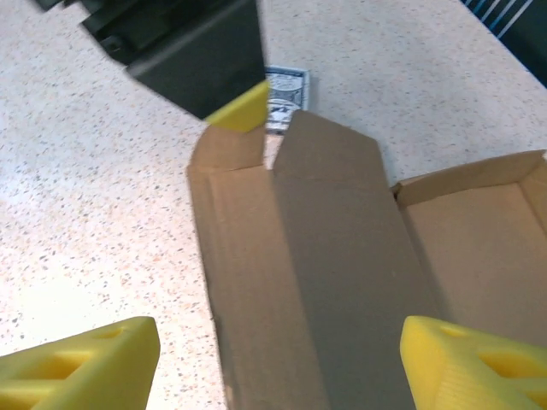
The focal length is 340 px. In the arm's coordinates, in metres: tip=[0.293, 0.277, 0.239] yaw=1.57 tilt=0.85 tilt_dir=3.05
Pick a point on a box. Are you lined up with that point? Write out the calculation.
Box: at (320, 264)
Where the gripper would land if lowered vertically: (263, 338)
Gap right in the picture: about 0.035 m
Gap up in the picture: about 0.042 m
Picture right, in the arm's axes = (cos(yaw), sin(yaw)) = (cos(1.57), sin(1.57)) = (0.001, 1.000)
Picture up, in the arm's axes = (-sin(yaw), cos(yaw)) = (-1.000, 0.001)
Move = gap right * picture right + gap up * picture up = 0.035 * (0.001, 1.000) + 0.042 * (-1.000, 0.001) = (-0.042, 0.035) m
Goal = tip + move = (0.293, 0.277) + (-0.042, 0.035) = (0.251, 0.312) m
Distance to move = sqrt((-0.042)^2 + 0.035^2) = 0.055 m
Lined up (within 0.02 m)? 0.055 >= 0.02, so no
